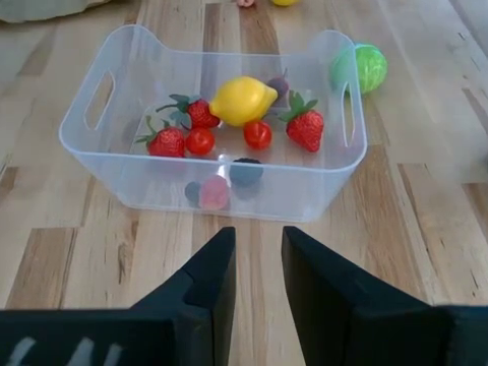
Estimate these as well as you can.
Q1. If I'm looking through this camera, how far away is the tupperware at pixel [149, 71] in millimeters?
A1. 332 millimeters

Q2. Does the yellow lemon at pixel [244, 98] have a width larger than 70 millimeters?
A2. no

Q3. The yellow lemon at pixel [244, 98] — depth in millimeters?
A3. 276 millimeters

